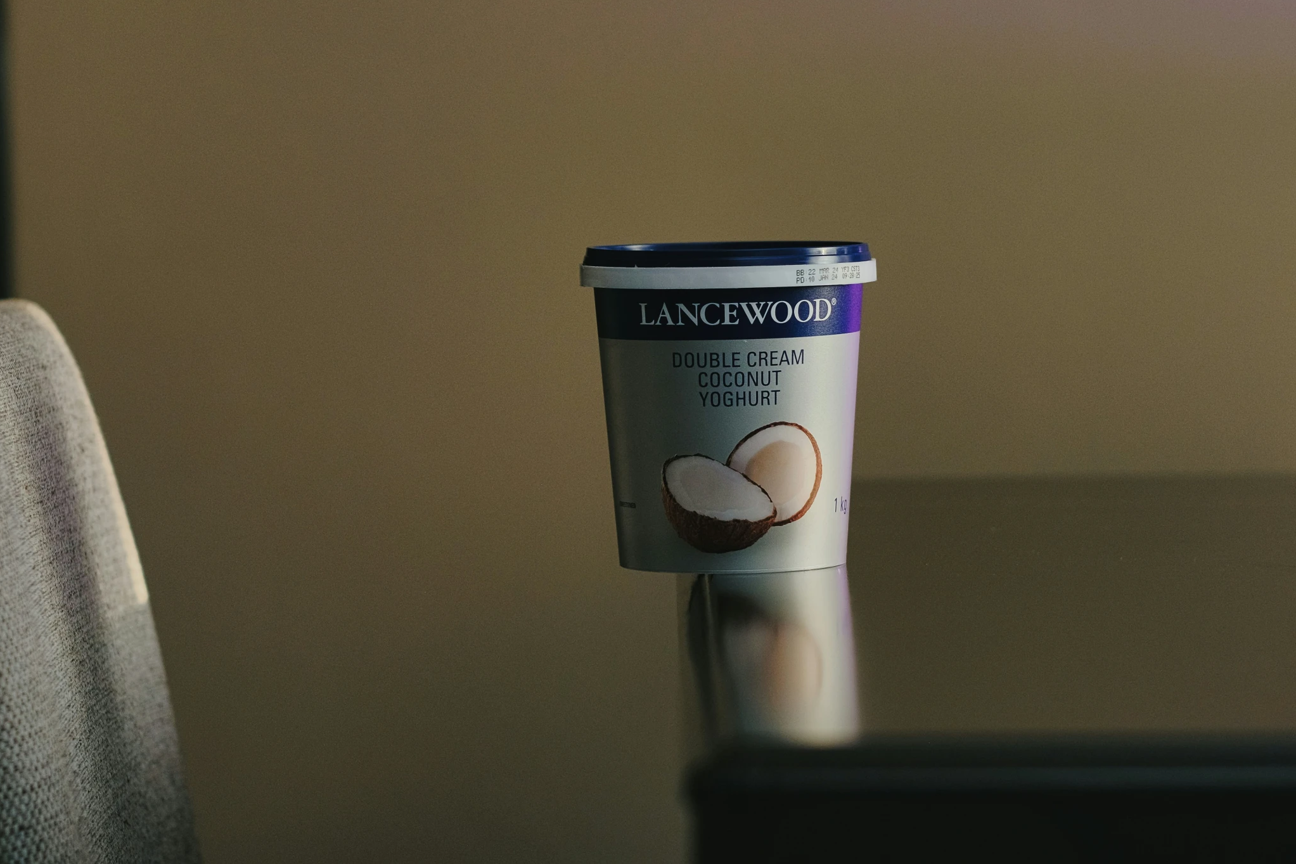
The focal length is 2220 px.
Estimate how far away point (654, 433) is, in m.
0.95
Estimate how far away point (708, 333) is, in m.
0.94
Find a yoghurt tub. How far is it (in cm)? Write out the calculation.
Location: (730, 399)
Edge pixels: (727, 244), (734, 571)
Size in pixels = √((734 - 727)² + (571 - 244)²) = 327 px
Physical size ≈ 13.9 cm
Depth = focal length × physical size / size in pixels = 2220 × 13.9 / 327 = 94.4 cm
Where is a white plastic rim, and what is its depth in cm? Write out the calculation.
Location: (727, 276)
Edge pixels: (581, 279), (876, 273)
Size in pixels = √((876 - 581)² + (279 - 273)²) = 295 px
Physical size ≈ 12.5 cm
Depth = focal length × physical size / size in pixels = 2220 × 12.5 / 295 = 94.1 cm
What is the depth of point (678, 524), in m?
0.94
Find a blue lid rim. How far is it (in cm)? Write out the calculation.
Location: (727, 253)
Edge pixels: (587, 257), (869, 253)
Size in pixels = √((869 - 587)² + (257 - 253)²) = 282 px
Physical size ≈ 12.0 cm
Depth = focal length × physical size / size in pixels = 2220 × 12.0 / 282 = 94.5 cm
